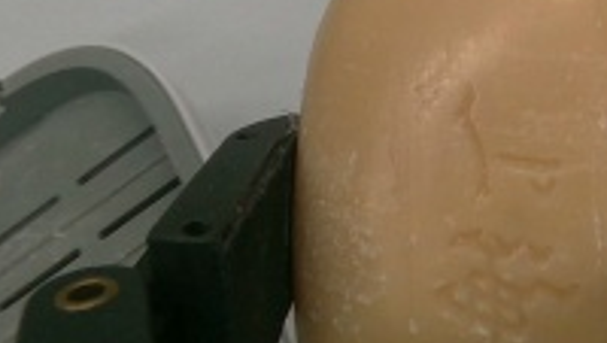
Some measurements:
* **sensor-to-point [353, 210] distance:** 78 mm
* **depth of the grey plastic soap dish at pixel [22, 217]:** 186 mm
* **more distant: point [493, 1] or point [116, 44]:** Point [116, 44]
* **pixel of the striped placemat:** Striped placemat not found
